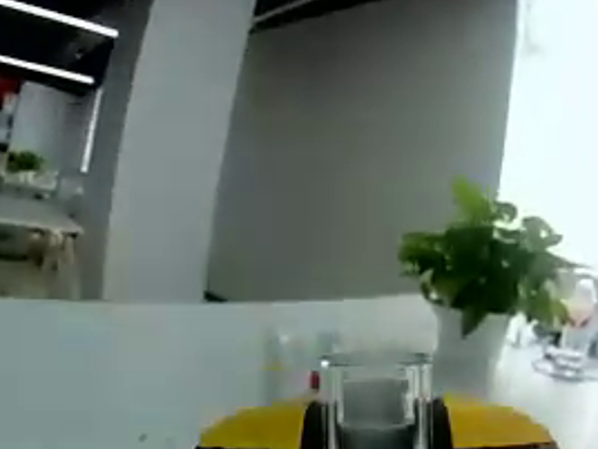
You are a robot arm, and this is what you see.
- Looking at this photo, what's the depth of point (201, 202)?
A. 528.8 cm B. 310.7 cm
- B.
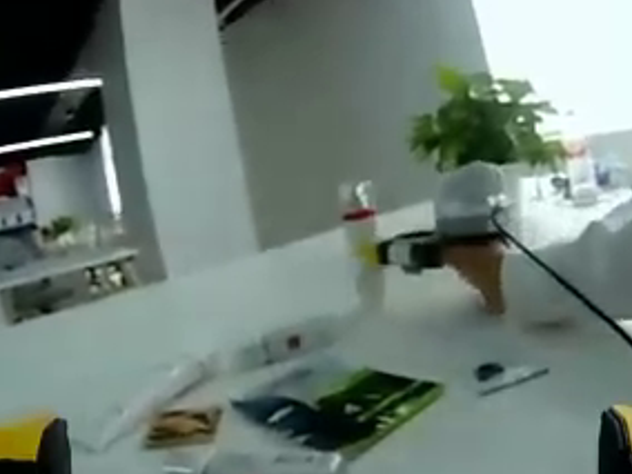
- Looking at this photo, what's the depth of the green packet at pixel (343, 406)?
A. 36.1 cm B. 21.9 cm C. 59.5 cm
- A.
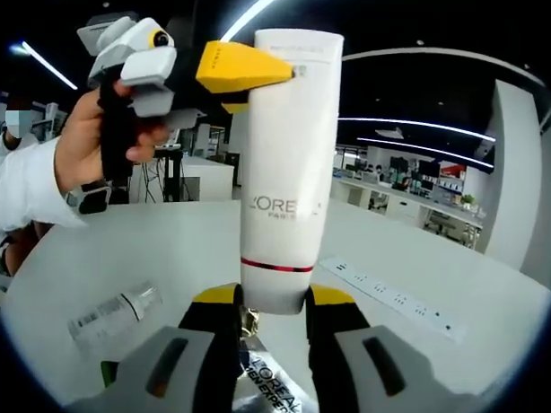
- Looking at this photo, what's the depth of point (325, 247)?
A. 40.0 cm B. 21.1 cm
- A.
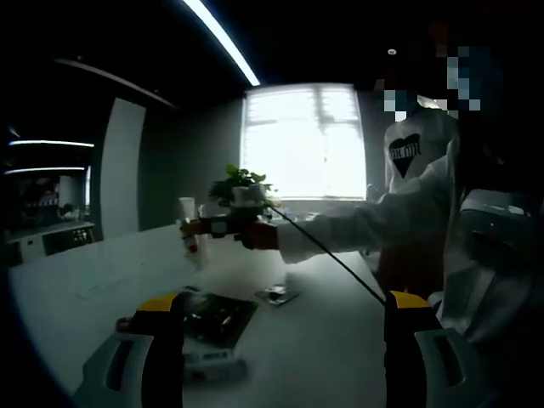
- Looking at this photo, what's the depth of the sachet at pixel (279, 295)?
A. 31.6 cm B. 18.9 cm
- A.
